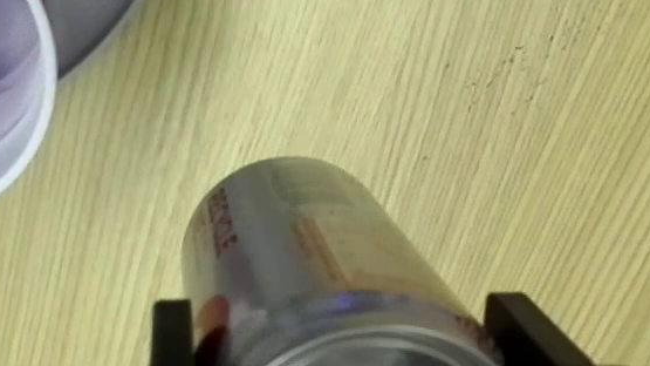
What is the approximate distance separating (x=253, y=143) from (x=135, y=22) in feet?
0.24

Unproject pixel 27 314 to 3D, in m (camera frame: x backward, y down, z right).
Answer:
(-0.393, 0.063, -0.142)

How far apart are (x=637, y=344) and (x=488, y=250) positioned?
0.332 ft

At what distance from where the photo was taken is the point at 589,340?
0.46m

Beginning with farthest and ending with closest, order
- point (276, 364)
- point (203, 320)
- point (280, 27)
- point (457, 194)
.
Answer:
point (457, 194) > point (280, 27) > point (203, 320) > point (276, 364)

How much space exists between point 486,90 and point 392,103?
0.04 m

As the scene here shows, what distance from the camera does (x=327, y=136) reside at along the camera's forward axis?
39.0 cm

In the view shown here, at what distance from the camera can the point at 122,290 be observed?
0.40m

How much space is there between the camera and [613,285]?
0.45 meters

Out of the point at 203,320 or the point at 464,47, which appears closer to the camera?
the point at 203,320

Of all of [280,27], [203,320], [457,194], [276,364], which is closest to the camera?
[276,364]

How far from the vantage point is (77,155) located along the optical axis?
0.37 meters

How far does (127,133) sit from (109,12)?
53 mm

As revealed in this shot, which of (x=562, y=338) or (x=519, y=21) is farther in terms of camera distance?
(x=519, y=21)

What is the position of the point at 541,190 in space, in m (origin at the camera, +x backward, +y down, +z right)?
(-0.421, 0.005, 0.098)

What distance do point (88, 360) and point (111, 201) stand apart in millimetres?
87

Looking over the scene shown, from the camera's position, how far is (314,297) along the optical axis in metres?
0.14

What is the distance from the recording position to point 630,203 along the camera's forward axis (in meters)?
0.43

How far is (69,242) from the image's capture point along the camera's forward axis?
1.257ft

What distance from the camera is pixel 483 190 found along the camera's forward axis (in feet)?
1.36

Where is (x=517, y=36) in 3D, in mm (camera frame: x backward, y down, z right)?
(-391, -61, 79)

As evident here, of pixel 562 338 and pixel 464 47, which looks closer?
pixel 562 338

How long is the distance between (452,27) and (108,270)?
18.6 cm
